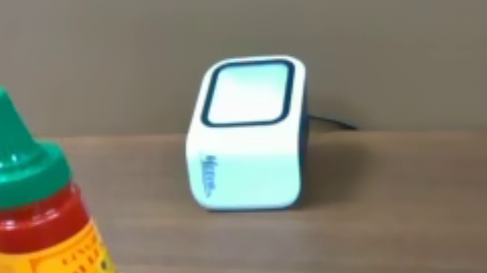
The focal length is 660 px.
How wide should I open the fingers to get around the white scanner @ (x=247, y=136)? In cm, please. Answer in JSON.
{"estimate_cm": 9.4}
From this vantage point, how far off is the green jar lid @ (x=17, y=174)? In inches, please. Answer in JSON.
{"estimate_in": 10.3}
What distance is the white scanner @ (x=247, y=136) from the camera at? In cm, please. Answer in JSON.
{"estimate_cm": 50.8}
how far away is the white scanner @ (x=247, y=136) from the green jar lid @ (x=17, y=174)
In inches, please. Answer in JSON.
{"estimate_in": 10.2}
